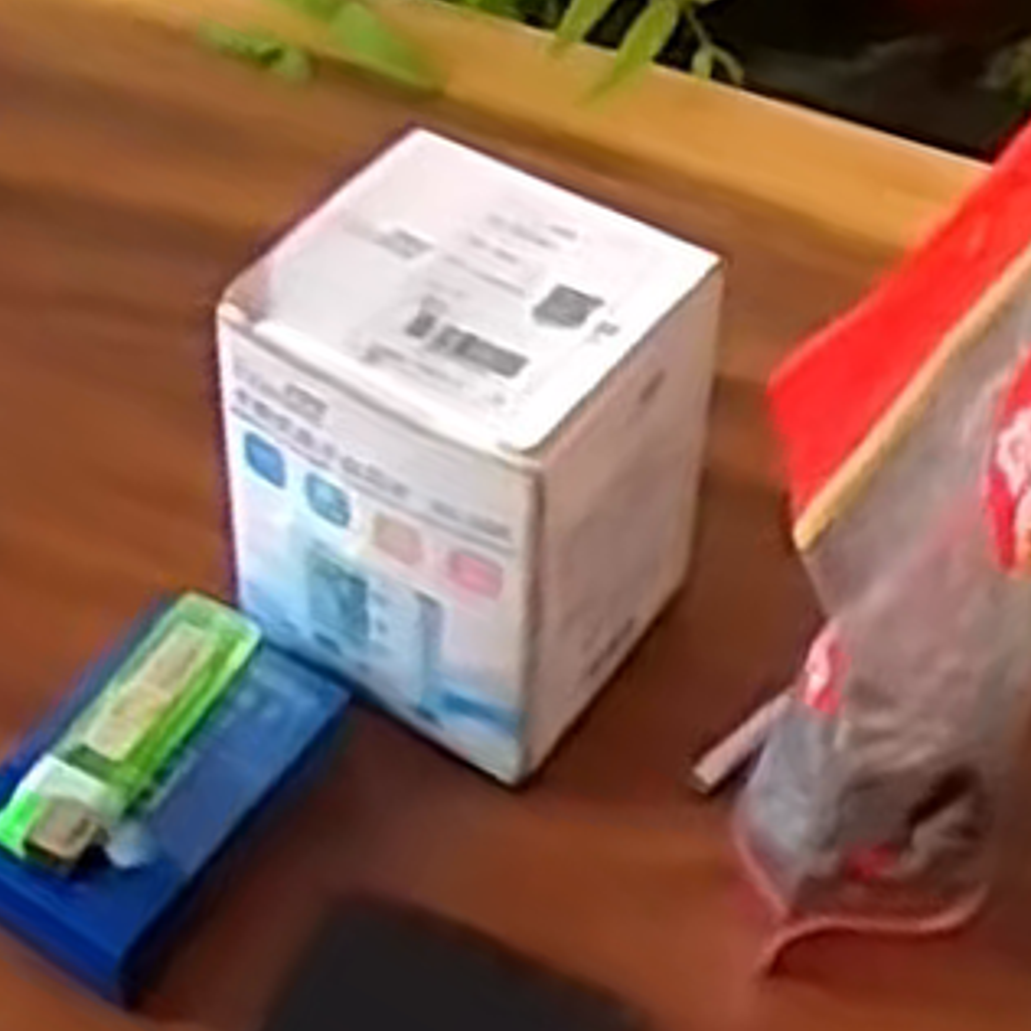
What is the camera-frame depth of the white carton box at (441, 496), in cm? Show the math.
Opposite edges: (474, 146), (474, 768)
Actual size parallel to the image plane: about 14.9 cm
Apparent size = 768 - 146 = 622 px
Focal length: about 2390 px
Distance from the camera = focal length * actual size / apparent size = 2390 * 14.9 / 622 = 57.3 cm
